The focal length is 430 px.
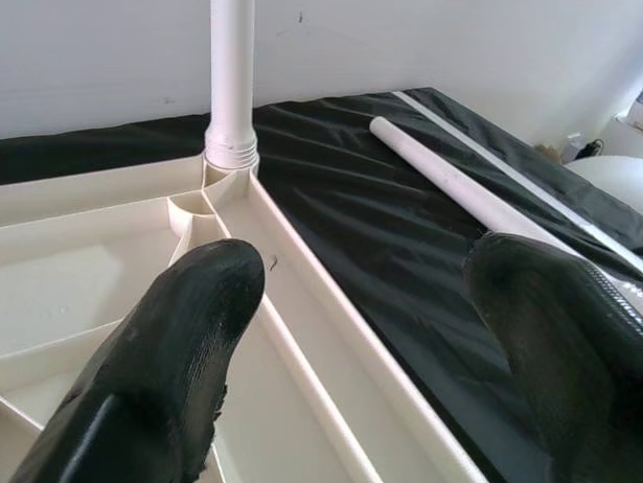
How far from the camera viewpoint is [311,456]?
25.1 cm

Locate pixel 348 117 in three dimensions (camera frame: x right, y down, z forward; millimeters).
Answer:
(44, -201, 677)

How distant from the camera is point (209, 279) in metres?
0.08

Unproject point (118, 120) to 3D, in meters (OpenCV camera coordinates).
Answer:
(-0.233, -0.139, 0.482)

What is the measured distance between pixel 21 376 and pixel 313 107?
528mm

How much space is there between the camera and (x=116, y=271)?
0.32m

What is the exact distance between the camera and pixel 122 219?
34.6cm

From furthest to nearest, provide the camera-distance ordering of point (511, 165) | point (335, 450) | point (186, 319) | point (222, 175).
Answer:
1. point (511, 165)
2. point (222, 175)
3. point (335, 450)
4. point (186, 319)

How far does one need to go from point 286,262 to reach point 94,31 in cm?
30.8

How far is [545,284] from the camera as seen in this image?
72 millimetres

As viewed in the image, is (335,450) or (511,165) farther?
(511,165)

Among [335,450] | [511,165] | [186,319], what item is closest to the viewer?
[186,319]

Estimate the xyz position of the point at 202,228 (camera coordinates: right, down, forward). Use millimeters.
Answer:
(-97, -11, 342)

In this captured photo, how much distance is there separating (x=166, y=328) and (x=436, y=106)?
0.84m

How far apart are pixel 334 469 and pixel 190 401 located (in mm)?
214

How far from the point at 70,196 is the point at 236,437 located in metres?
0.25

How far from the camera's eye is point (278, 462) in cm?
24.7

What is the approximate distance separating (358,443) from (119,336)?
22.7cm

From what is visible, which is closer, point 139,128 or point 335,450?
point 335,450

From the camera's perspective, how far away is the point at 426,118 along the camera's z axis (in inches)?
30.76

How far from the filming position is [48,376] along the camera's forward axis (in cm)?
26.2

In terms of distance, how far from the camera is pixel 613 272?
580 millimetres

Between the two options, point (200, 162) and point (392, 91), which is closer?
point (200, 162)
